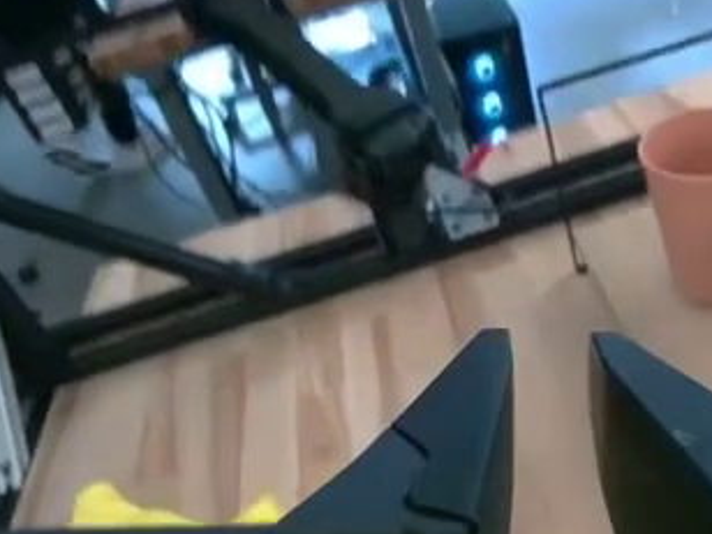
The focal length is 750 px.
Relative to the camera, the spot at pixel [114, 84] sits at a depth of 70.2 inches.
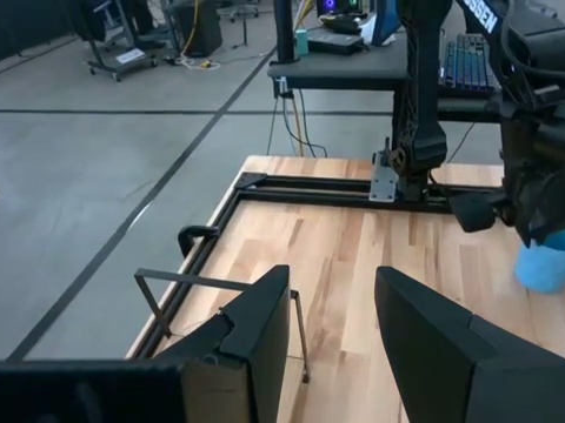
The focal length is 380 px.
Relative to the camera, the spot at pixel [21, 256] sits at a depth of 90.6 inches.
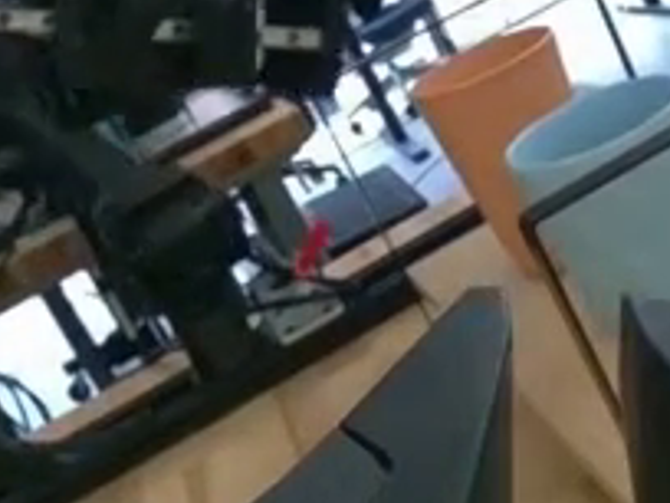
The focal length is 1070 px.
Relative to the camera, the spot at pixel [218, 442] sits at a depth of 28.7 inches.
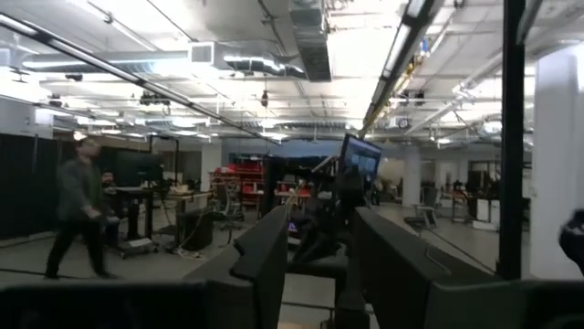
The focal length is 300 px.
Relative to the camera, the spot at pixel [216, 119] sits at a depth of 226.6 inches.
